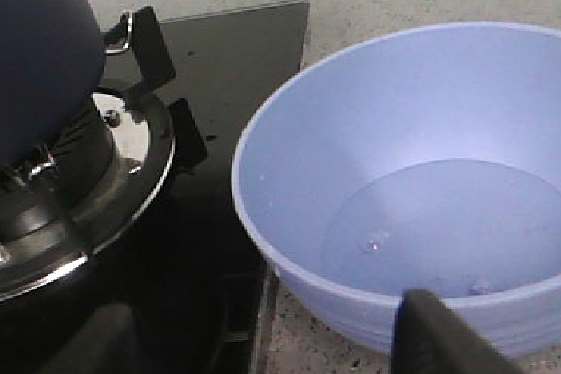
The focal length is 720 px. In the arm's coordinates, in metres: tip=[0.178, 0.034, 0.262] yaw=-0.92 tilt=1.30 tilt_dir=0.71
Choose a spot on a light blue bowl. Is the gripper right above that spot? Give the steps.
Light blue bowl: pixel (489, 165)
Spot straight below the gripper: below the picture
Gap right in the picture: about 0.075 m
Gap up in the picture: about 0.178 m
Picture right, in the arm's axes = (cos(yaw), sin(yaw)) = (cos(-0.92), sin(-0.92)) = (0.606, -0.796)
Picture up, in the arm's axes = (-sin(yaw), cos(yaw)) = (0.796, 0.606)
Move = gap right * picture right + gap up * picture up = 0.075 * (0.606, -0.796) + 0.178 * (0.796, 0.606) = (0.187, 0.048) m
Goal = tip + move = (0.178, 0.034) + (0.187, 0.048) = (0.365, 0.082) m
Length of the move = sqrt(0.187^2 + 0.048^2) = 0.193 m
Lined up (within 0.02 m)? 0.193 >= 0.02, so no
